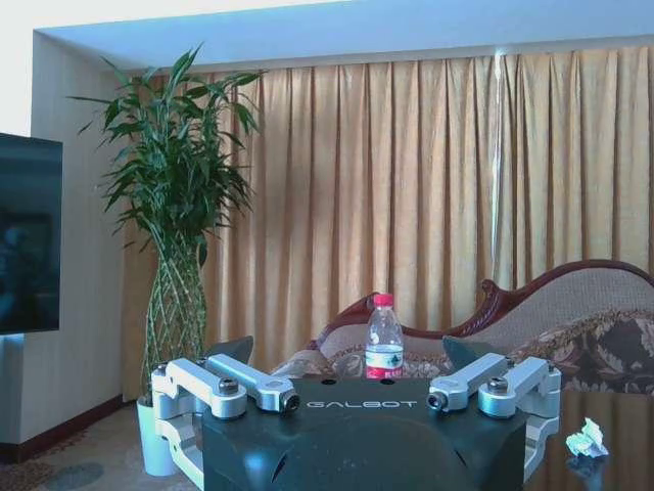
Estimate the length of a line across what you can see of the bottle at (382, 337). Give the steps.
True size ≈ 5.8 cm
Edge pixels: (367, 337), (402, 337)
Apparent size = 402 − 367 = 35 px
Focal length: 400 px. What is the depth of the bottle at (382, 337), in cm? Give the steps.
Depth = focal length × true size / apparent size = 400 × 5.8 / 35 = 66.3 cm
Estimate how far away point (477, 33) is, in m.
2.201
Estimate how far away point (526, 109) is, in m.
2.516
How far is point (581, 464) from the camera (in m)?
0.531
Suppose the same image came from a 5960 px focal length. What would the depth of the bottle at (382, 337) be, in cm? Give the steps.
Depth = focal length × true size / apparent size = 5960 × 5.8 / 35 = 987.7 cm
